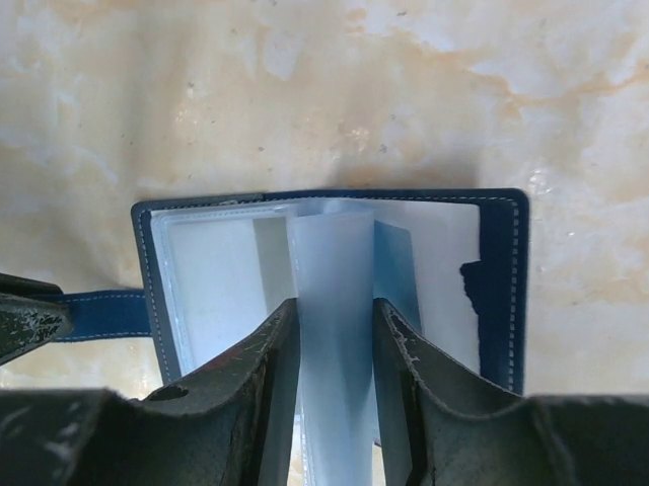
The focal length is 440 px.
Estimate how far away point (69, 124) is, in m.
0.18
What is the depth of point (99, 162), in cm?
18.1
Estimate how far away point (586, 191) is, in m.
0.16
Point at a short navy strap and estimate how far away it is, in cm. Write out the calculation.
Pixel: (106, 311)
Opposite edges: (90, 292), (94, 339)
Apparent size = √((94 − 90)² + (339 − 292)²) = 47 px
Real size ≈ 2.1 cm
Distance from the camera = focal length × real size ÷ apparent size = 440 × 2.1 ÷ 47 = 19.7 cm
